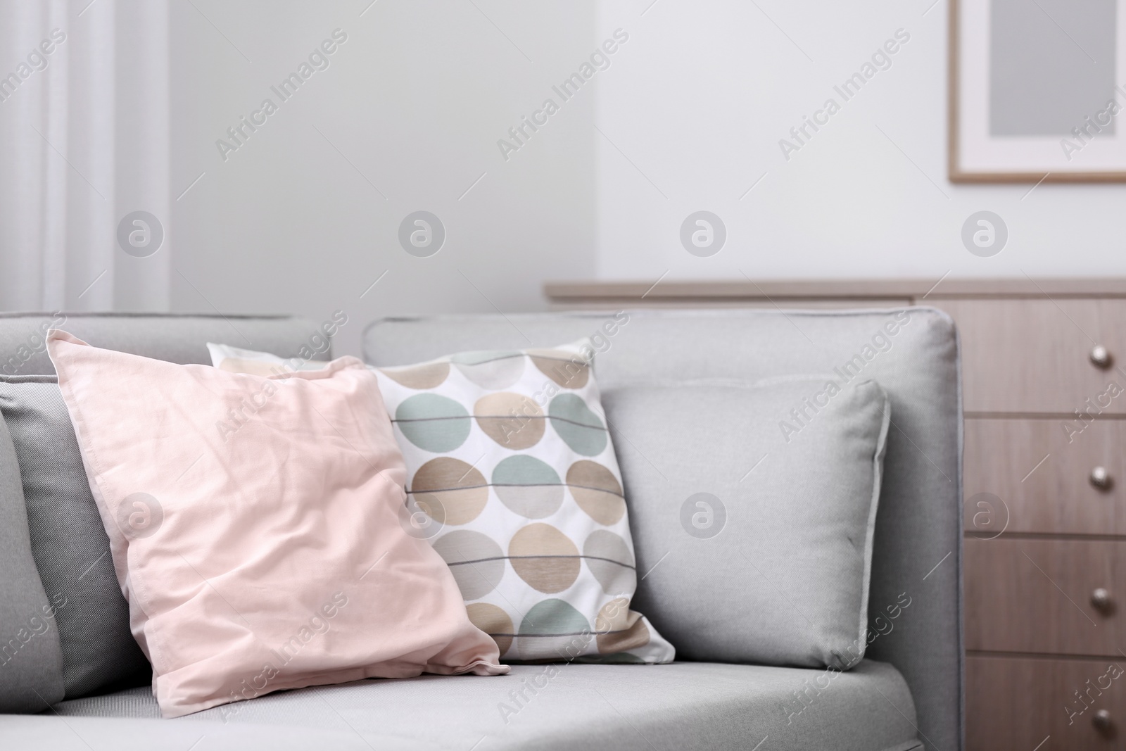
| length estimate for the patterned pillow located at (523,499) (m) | 0.42 |
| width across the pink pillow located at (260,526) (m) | 0.38 |
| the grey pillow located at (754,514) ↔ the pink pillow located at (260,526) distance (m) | 0.61 |
